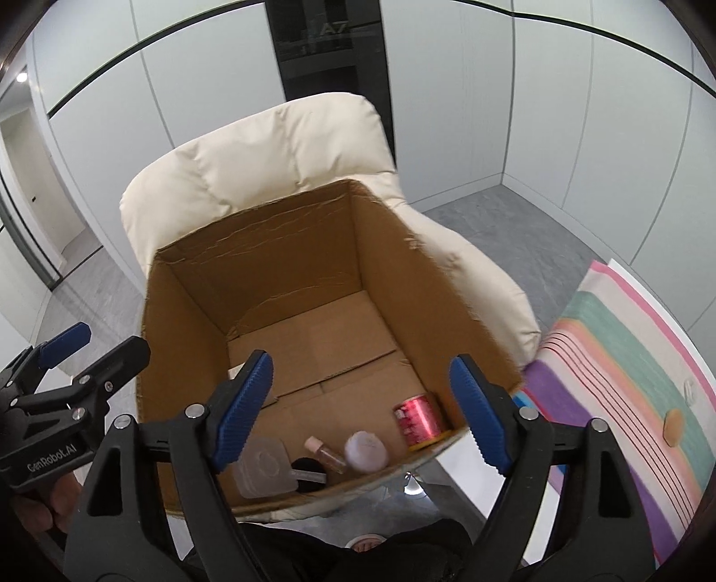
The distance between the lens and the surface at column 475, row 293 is 35.4 centimeters.
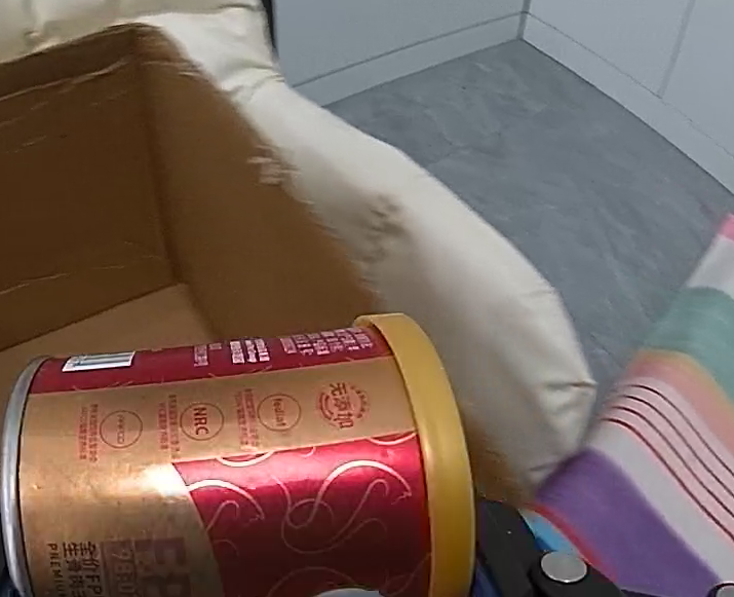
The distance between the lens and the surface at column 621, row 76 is 136.8 centimeters.
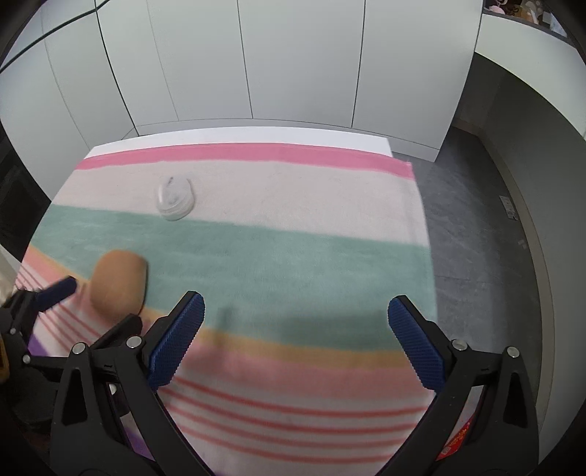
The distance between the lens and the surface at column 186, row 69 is 79.1 centimeters.
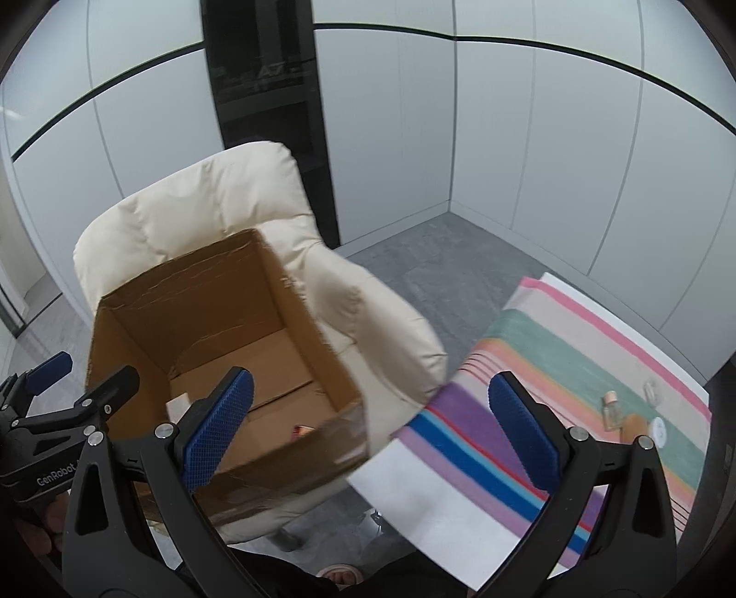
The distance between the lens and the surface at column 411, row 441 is 31.9 centimeters.
